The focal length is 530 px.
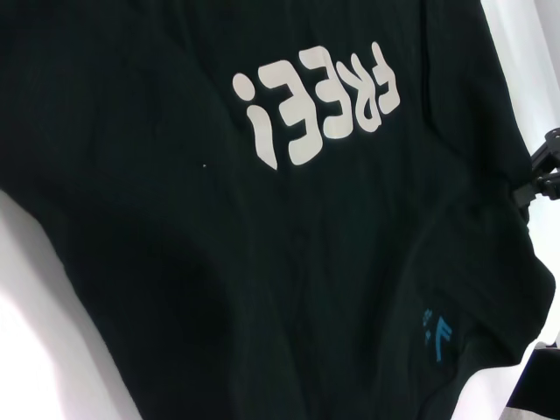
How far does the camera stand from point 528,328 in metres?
0.39

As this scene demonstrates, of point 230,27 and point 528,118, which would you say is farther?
point 528,118

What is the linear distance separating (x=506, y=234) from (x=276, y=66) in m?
0.26

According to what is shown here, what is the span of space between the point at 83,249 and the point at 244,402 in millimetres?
75

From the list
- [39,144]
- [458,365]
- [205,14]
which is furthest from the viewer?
[458,365]

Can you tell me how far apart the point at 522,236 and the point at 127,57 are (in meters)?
0.36

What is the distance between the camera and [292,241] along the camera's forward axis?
251mm

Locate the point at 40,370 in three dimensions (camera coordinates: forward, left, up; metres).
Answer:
(0.159, 0.069, -0.047)

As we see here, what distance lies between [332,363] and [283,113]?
0.12 metres

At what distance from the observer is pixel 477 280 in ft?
1.27

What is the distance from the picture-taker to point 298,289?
24.6 cm

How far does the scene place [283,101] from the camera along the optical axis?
26.9 cm

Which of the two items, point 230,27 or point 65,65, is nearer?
point 65,65

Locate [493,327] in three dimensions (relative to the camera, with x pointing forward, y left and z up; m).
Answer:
(0.369, -0.151, -0.079)

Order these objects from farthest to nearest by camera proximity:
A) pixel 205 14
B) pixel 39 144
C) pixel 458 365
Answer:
pixel 458 365
pixel 205 14
pixel 39 144

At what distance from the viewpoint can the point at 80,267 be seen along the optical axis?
0.535 ft

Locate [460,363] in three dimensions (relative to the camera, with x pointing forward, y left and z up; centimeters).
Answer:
(33.9, -11.8, -9.5)

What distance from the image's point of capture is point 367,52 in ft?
1.13

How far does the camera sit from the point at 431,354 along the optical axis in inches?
12.86

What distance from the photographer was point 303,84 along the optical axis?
0.28 metres

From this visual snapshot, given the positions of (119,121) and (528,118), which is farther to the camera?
(528,118)
